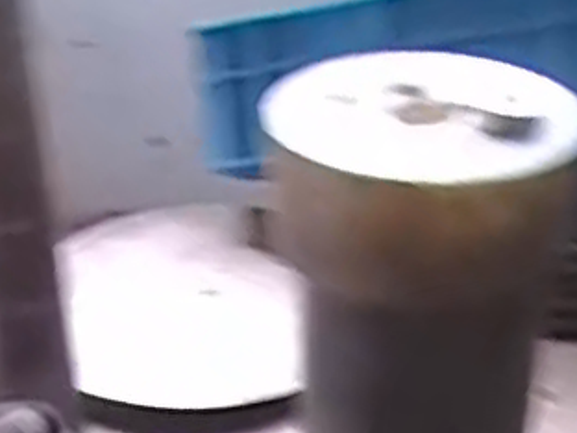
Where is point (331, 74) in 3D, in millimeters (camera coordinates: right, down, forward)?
(22, -72, 578)

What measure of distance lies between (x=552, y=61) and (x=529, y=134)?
304 mm

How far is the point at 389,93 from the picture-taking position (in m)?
0.57

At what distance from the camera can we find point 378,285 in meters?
0.53

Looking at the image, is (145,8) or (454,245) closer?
(454,245)

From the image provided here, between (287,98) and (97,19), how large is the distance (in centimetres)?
68.7

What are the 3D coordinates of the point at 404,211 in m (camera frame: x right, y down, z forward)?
(0.051, -0.002, 0.500)

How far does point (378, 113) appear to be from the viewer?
549 mm

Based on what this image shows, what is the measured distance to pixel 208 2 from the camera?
1.20m

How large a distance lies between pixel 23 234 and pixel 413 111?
219mm

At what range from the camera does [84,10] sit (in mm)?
1173

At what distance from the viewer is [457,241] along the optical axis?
0.51m

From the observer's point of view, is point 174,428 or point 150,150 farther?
point 150,150

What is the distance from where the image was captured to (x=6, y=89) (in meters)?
0.56

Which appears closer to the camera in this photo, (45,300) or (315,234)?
(315,234)

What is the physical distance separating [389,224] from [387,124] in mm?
56

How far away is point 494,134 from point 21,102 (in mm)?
238

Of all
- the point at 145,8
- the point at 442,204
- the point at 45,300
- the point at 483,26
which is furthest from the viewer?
the point at 145,8

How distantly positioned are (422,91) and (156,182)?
76.8 cm

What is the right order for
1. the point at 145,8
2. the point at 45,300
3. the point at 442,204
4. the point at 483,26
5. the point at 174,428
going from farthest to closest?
the point at 145,8 > the point at 483,26 > the point at 174,428 > the point at 45,300 > the point at 442,204

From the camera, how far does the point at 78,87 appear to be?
4.018 ft

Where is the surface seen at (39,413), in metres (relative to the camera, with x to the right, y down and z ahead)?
(-0.119, 0.094, 0.527)

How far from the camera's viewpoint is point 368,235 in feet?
1.70
